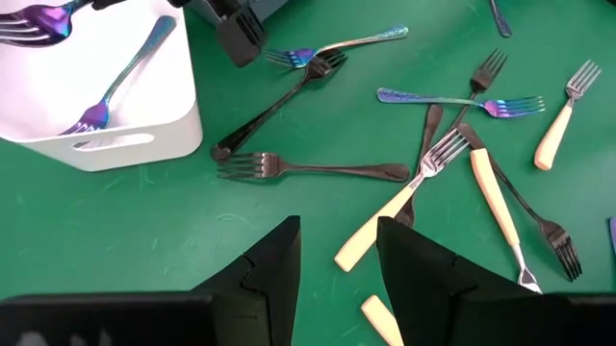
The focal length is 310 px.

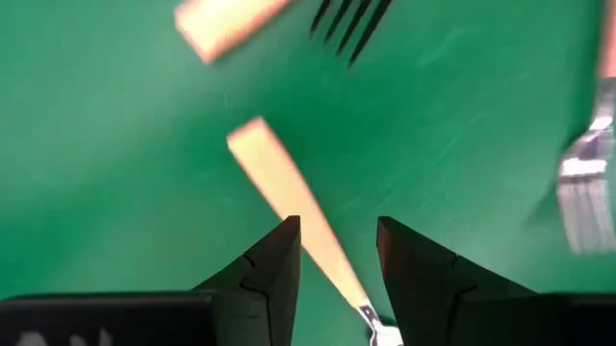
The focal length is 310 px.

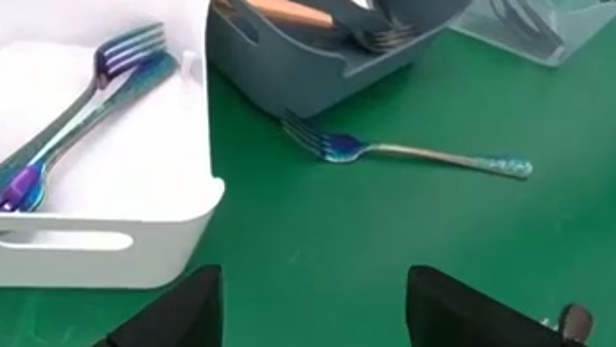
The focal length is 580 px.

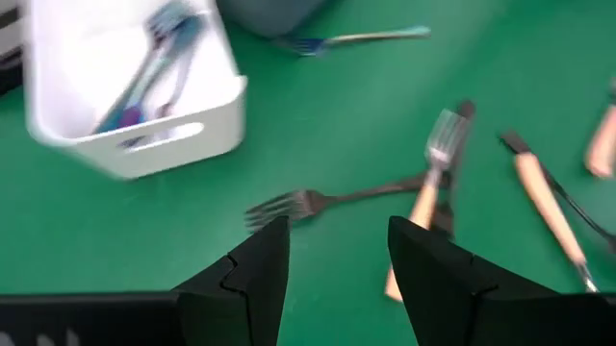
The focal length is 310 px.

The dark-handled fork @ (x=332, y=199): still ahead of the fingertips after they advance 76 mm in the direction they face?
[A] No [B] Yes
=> [B]
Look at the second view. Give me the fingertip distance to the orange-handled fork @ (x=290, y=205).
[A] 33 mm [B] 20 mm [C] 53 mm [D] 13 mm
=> [C]
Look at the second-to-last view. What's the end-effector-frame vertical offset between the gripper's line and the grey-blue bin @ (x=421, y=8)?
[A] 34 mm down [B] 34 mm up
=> [B]
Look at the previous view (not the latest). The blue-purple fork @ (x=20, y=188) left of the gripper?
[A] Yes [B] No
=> [A]
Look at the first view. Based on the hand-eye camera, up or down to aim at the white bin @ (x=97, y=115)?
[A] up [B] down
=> [A]
